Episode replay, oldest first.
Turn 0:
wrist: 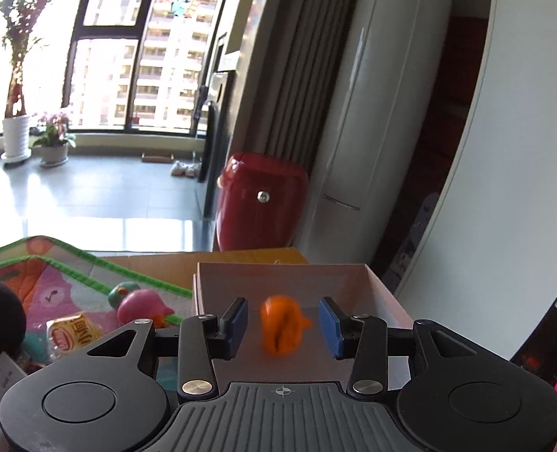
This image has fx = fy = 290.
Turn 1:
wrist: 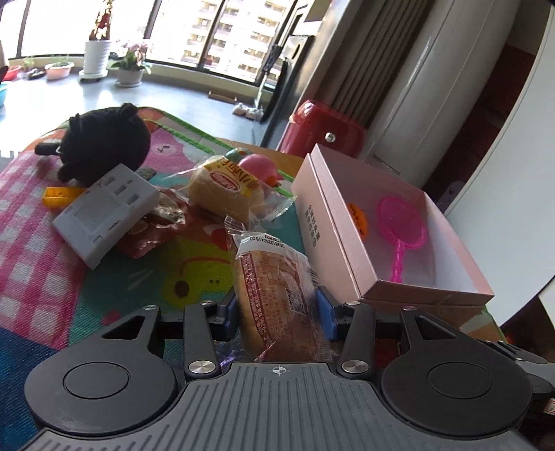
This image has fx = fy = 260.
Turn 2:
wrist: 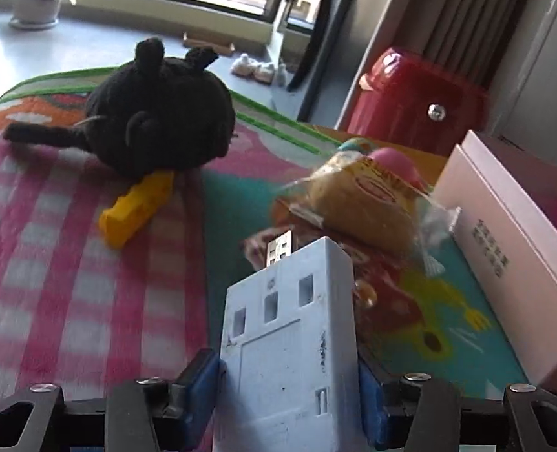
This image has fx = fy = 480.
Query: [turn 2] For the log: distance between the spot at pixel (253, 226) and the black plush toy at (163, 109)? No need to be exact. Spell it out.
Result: Eight centimetres.
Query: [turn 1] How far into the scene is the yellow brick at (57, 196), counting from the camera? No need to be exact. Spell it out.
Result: Sixteen centimetres.
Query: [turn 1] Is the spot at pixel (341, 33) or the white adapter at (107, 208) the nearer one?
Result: The white adapter at (107, 208).
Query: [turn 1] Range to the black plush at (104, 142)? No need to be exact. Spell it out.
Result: Eighteen centimetres.
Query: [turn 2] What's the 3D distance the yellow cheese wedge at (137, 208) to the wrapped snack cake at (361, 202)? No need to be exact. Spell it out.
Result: Thirteen centimetres.
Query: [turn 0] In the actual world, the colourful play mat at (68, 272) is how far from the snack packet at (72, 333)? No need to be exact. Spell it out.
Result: Fifteen centimetres.
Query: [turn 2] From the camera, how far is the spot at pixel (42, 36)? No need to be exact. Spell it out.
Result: Two hundred seven centimetres.
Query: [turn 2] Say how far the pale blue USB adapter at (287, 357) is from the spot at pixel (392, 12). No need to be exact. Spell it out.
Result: One hundred ten centimetres.
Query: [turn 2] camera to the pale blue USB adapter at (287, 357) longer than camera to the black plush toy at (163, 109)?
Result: No.
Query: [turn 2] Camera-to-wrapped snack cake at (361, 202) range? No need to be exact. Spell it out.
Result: Twenty-eight centimetres.
